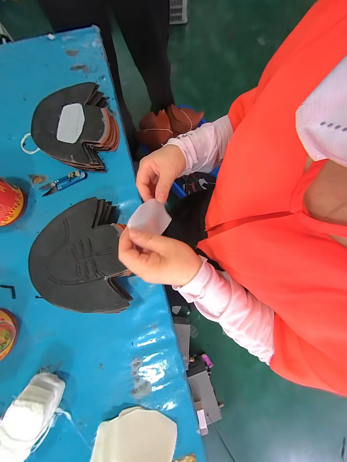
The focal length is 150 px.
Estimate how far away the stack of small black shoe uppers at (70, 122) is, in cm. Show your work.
Opposite edges: (85, 82), (85, 171)
Real span ≈ 20.8 cm
Apparent span = 171 - 82 = 89 px
Distance from the camera = focal length · real span / apparent span = 150 · 20.8 / 89 = 35.1 cm
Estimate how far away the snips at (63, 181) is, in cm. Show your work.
Opposite edges: (42, 194), (87, 173)
Real span ≈ 11.3 cm
Apparent span = √((87 - 42)² + (194 - 173)²) = 50 px
Distance from the camera = focal length · real span / apparent span = 150 · 11.3 / 50 = 33.9 cm
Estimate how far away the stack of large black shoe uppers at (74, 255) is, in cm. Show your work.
Opposite edges: (90, 197), (90, 313)
Real span ≈ 21.9 cm
Apparent span = 313 - 197 = 116 px
Distance from the camera = focal length · real span / apparent span = 150 · 21.9 / 116 = 28.3 cm
